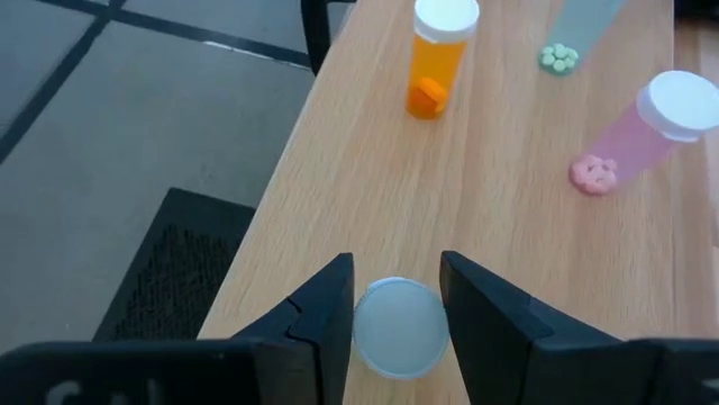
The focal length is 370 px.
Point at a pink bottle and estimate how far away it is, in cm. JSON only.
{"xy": [672, 114], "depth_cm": 12.9}
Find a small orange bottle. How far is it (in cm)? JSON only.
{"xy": [435, 45], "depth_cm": 15.3}
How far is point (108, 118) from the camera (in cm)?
133.2
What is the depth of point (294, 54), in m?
1.440
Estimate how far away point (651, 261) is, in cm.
16.9
